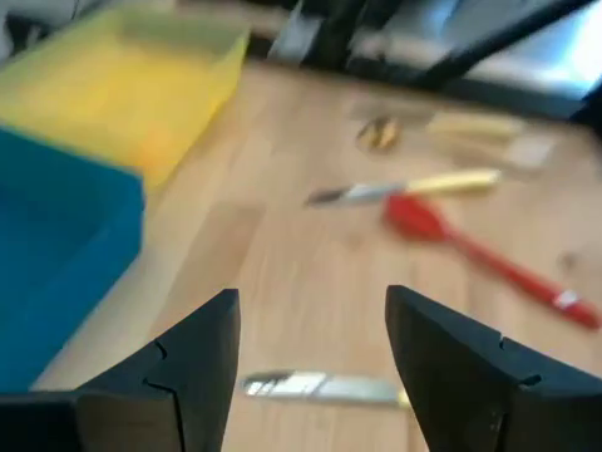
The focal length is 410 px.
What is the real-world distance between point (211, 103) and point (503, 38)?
1.167 feet

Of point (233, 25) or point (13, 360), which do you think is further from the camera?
point (233, 25)

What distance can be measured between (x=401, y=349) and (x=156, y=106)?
0.447 m

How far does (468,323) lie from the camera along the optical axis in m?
0.083

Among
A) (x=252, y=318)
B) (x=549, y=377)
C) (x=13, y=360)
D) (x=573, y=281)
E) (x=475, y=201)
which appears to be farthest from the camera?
(x=475, y=201)

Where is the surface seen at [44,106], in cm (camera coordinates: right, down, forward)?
(-28.9, -13.5, 43.6)

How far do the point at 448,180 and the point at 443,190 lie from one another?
0.012 meters

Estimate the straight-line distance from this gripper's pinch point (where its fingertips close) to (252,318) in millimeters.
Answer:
204

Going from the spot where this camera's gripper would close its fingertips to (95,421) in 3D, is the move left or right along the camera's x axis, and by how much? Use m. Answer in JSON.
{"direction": "left", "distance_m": 0.021}

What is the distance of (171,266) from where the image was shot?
0.323 metres

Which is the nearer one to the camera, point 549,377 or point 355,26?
point 549,377

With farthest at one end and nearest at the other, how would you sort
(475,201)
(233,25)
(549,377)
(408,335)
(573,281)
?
(233,25) > (475,201) > (573,281) > (408,335) > (549,377)

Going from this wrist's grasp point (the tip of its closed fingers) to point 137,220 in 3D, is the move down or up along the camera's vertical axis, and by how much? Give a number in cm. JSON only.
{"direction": "up", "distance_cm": 2.4}

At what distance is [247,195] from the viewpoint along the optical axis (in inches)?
15.43

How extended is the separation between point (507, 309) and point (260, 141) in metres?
0.291

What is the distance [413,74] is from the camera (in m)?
0.564

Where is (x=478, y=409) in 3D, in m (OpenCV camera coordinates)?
(0.029, 0.030, 0.069)

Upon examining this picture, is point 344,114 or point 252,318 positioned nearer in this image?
point 252,318

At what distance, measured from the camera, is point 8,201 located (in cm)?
34.1

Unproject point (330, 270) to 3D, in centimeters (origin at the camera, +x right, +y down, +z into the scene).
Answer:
(2.4, 3.8, 34.6)

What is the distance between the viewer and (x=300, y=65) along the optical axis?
1.896 feet

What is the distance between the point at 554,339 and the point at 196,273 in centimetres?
29.0

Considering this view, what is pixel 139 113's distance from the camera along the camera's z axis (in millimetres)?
451

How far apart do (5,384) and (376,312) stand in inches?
9.96

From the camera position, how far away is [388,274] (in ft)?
1.154

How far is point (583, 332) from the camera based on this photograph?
13.45 inches

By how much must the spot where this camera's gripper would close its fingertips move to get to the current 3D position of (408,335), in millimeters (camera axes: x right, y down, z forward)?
(22, 5, -16)
